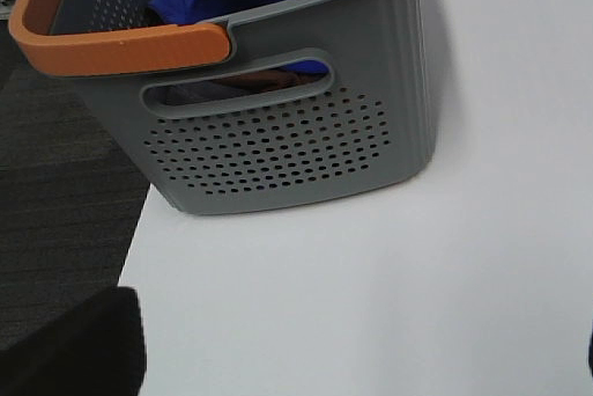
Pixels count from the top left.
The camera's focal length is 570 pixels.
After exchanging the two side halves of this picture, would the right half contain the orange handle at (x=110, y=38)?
yes
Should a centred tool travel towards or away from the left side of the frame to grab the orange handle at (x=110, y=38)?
towards
